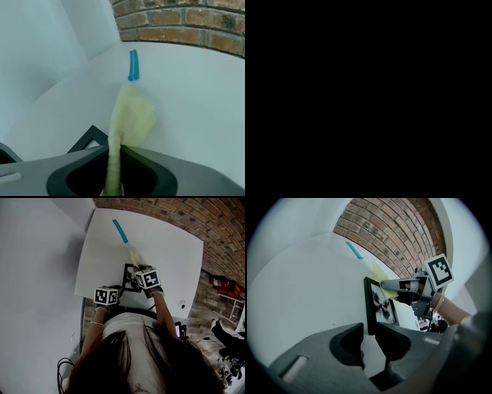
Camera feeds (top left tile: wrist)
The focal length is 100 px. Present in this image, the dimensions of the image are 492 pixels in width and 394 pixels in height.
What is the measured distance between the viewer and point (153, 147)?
0.12 metres

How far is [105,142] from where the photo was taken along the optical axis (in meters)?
0.13

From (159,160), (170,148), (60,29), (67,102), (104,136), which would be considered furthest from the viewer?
(60,29)

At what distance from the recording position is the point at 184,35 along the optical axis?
26.7cm

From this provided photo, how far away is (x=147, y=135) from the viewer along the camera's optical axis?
13.1 centimetres

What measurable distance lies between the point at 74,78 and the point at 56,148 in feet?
0.73

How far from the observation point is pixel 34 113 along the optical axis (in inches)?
9.07

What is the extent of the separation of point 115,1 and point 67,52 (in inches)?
11.30

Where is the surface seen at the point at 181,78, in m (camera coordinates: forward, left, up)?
(0.185, -0.116, 0.038)

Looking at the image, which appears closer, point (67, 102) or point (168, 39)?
point (67, 102)

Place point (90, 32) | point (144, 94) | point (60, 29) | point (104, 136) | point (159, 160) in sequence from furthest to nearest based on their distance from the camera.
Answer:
1. point (90, 32)
2. point (60, 29)
3. point (144, 94)
4. point (104, 136)
5. point (159, 160)

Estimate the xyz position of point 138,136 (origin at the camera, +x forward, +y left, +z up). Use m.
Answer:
(0.130, -0.021, -0.052)

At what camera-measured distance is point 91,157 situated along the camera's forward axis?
77mm

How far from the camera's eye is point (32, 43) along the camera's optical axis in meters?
0.24

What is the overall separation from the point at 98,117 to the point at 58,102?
140 mm

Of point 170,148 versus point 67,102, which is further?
point 67,102

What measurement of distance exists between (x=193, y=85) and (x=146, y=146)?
5.37 inches

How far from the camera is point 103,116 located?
0.17 m

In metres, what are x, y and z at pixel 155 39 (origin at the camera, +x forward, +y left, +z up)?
(0.344, -0.126, 0.220)

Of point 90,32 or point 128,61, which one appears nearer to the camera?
point 128,61

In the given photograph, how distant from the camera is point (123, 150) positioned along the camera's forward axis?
0.10m

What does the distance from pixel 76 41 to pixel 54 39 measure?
8.4 cm

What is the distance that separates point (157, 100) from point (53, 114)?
0.22 metres
